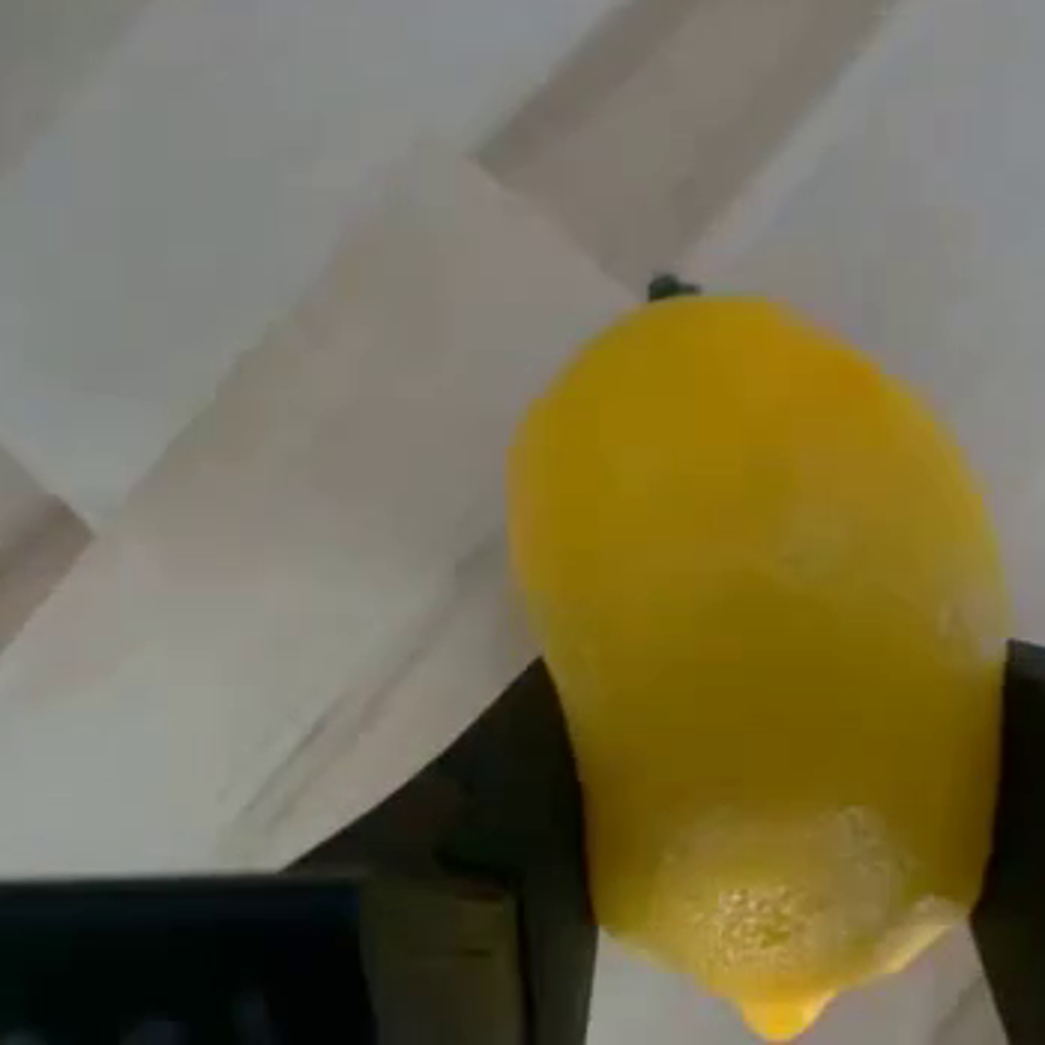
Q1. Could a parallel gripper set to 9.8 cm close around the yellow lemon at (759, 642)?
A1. yep

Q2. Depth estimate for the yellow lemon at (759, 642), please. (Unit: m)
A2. about 0.080 m

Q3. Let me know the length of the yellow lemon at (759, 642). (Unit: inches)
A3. about 2.4 in

